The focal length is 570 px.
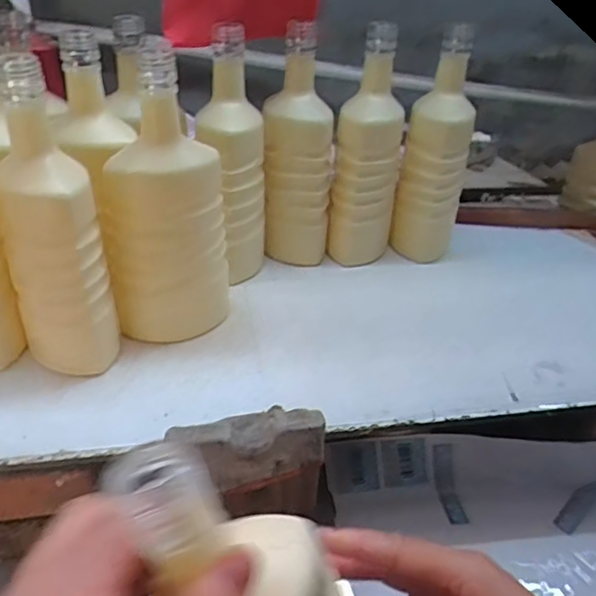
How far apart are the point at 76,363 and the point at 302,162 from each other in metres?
0.299

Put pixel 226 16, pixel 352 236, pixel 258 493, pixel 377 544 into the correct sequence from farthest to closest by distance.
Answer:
pixel 352 236 > pixel 226 16 > pixel 258 493 > pixel 377 544

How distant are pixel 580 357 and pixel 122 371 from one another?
1.382 ft

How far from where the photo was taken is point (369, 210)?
0.621 meters

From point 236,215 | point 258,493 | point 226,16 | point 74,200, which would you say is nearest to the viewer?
point 74,200

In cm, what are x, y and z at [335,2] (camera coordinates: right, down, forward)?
(5.6, -44.1, 85.8)

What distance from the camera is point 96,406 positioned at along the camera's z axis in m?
0.478

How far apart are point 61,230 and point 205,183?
12.1 centimetres

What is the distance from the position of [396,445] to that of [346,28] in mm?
631

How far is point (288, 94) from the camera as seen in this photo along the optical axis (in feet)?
1.930

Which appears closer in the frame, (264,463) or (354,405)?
(264,463)

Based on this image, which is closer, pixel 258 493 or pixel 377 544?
pixel 377 544

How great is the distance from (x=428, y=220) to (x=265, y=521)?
0.454 metres

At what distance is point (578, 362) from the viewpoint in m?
0.524

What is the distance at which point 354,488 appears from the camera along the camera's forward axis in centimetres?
56.7

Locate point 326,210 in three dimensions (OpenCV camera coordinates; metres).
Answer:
(0.032, -0.099, 0.650)

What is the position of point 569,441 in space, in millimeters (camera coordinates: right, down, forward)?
(259, 137, 550)

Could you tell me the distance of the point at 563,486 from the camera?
1.905 ft

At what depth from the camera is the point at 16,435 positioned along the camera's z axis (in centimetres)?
45.1

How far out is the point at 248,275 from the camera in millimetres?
642

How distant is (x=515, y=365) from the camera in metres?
0.532

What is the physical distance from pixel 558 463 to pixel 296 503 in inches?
10.69
